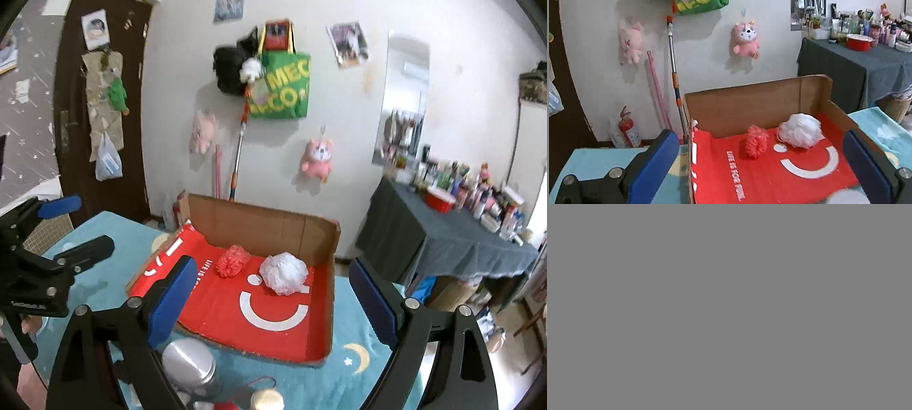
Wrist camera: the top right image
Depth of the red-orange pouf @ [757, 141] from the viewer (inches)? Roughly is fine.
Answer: Roughly 16 inches from the viewpoint.
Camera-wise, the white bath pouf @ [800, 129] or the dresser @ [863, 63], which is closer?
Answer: That's the white bath pouf.
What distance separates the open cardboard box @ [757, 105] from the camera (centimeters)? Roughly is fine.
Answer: I'd estimate 48 centimeters.
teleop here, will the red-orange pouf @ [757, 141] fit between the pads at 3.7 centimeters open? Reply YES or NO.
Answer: NO
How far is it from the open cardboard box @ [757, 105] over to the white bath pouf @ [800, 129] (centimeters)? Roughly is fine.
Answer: About 12 centimeters.
